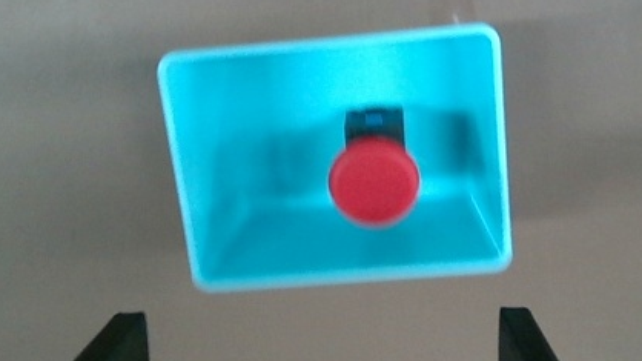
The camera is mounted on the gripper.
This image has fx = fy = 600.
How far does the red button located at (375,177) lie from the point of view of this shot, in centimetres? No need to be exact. I'd say 26 cm.
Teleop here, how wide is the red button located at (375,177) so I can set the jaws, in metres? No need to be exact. Roughly 0.04 m.
